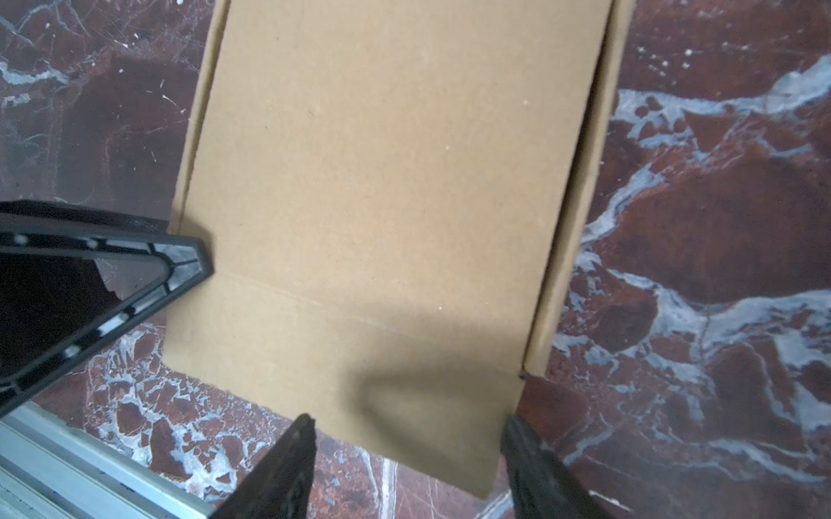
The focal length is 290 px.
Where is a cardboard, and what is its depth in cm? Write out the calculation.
Location: (385, 130)
Opposite edges: (181, 170), (573, 254)
Apparent size = sqrt((573 - 181)**2 + (254 - 170)**2) = 401 px
Physical size ~ 15.7 cm
Depth = focal length * physical size / apparent size = 290 * 15.7 / 401 = 11.4 cm
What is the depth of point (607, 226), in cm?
13.0
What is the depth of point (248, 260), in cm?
11.8
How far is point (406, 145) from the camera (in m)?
0.104
